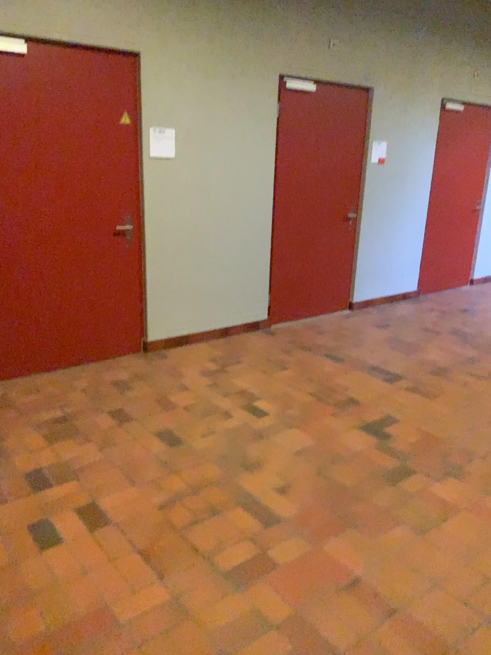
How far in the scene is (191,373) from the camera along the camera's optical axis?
398cm

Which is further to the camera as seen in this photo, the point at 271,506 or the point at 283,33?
the point at 283,33

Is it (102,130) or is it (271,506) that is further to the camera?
(102,130)

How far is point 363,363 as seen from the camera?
4191mm

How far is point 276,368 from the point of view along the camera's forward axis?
4.09 meters

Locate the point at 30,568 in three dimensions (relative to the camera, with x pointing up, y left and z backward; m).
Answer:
(-0.93, 0.81, -2.06)

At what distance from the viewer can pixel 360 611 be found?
1.91 metres

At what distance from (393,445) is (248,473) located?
36.4 inches

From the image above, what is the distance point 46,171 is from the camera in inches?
142

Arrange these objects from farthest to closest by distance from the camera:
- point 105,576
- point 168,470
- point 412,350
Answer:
point 412,350 > point 168,470 > point 105,576

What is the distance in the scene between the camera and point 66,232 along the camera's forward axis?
3787 mm

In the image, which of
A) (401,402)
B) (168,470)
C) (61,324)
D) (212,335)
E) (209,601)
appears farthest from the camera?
(212,335)

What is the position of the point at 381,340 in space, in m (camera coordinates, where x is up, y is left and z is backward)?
(-0.17, -1.17, -4.67)

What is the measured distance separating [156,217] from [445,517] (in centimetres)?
287

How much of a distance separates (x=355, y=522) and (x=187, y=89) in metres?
3.21

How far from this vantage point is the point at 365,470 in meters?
2.83

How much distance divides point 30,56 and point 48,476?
2.53 meters

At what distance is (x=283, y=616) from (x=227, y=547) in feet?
1.30

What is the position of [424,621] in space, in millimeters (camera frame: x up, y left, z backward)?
(-1033, -617, -1874)

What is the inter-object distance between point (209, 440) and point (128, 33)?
2739 mm

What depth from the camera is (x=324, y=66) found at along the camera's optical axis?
475 cm

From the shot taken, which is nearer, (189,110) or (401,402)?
(401,402)

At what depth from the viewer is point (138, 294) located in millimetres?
4254
